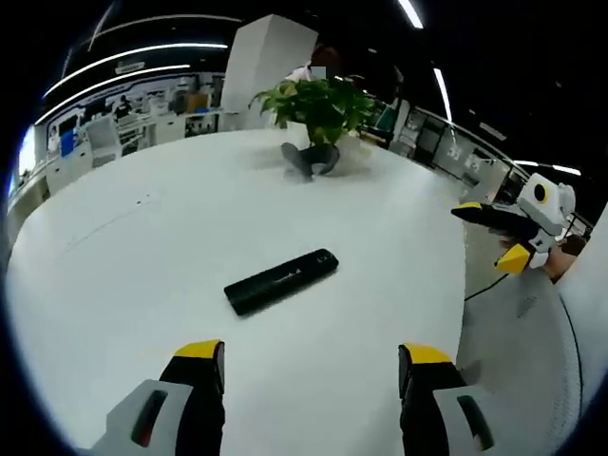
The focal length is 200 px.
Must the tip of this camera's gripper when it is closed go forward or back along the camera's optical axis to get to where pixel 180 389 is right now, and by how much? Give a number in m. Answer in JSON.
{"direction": "back", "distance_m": 0.075}

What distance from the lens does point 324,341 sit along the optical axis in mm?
190

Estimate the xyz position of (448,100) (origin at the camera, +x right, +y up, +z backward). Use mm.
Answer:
(3291, 3541, -3104)

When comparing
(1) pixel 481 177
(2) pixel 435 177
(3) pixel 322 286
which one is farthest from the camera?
(1) pixel 481 177

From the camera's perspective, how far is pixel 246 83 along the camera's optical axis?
2.026 m

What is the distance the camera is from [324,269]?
0.254 meters

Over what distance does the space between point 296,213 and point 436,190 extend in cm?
77.3

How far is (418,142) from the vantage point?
4.595 metres

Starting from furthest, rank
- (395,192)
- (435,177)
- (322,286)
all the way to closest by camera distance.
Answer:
1. (435,177)
2. (395,192)
3. (322,286)

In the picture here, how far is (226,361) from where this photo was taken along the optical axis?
150 millimetres

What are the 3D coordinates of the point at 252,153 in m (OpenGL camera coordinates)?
(-0.209, 0.307, -0.602)

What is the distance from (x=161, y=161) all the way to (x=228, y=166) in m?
0.258

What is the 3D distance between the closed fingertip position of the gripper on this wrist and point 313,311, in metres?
0.095

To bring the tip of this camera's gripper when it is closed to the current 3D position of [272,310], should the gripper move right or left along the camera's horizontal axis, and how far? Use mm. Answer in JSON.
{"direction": "left", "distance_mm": 43}

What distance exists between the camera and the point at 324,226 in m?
0.349

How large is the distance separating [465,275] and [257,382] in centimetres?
41.9

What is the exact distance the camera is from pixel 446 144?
4197mm

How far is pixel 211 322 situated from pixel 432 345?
26.3 centimetres

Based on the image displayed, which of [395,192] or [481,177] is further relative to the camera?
[481,177]

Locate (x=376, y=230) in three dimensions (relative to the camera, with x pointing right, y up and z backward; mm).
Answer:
(121, 28, -379)

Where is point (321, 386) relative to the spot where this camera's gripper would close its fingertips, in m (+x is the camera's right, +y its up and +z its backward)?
(0.009, -0.080, -0.028)

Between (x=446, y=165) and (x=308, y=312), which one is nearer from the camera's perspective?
(x=308, y=312)

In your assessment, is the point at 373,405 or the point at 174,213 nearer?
the point at 373,405

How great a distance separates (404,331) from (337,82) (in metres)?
0.628

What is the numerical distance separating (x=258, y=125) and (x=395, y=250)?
8.387ft

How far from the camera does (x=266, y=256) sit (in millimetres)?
265

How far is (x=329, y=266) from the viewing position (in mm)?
260
